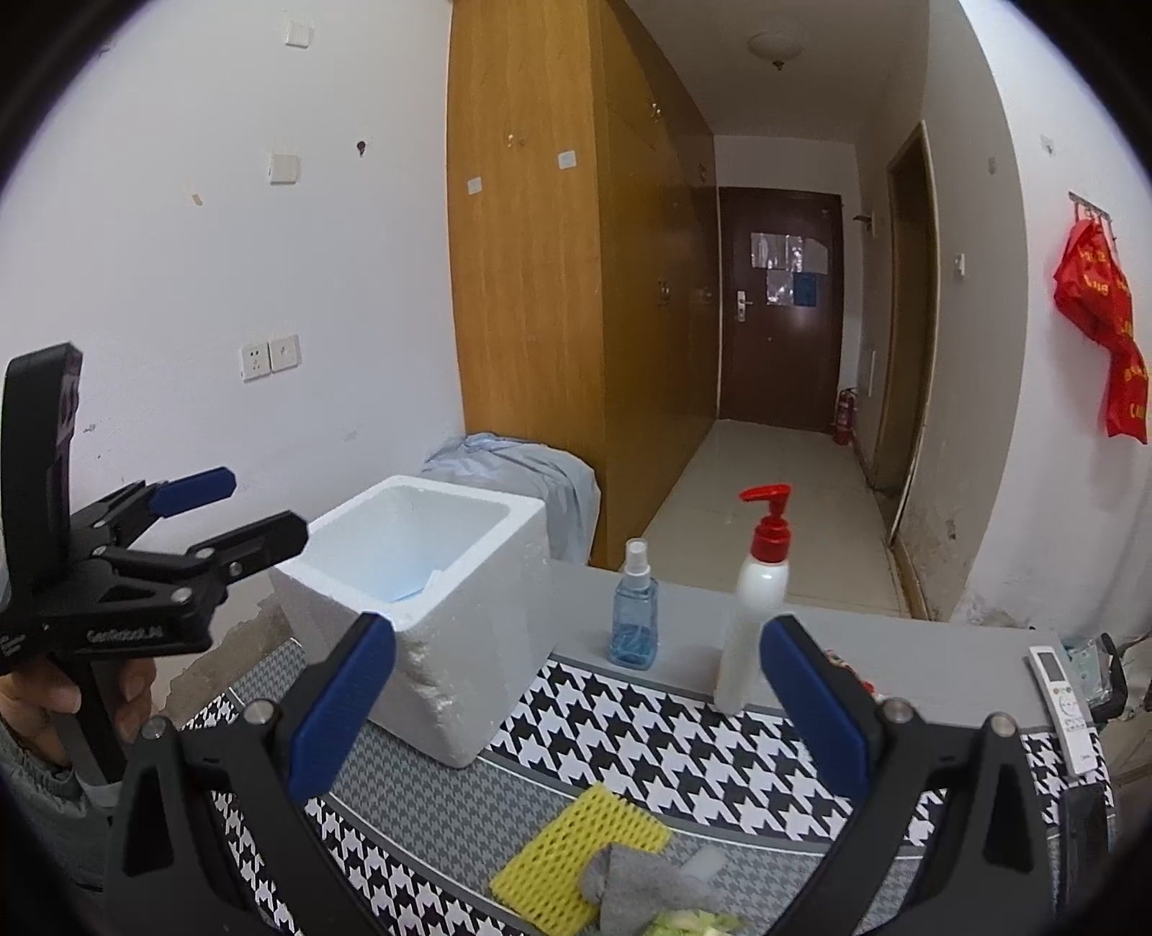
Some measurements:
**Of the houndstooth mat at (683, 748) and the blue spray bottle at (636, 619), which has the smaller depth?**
houndstooth mat

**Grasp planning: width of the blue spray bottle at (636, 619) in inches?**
1.5

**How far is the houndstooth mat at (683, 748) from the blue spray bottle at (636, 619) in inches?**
4.7

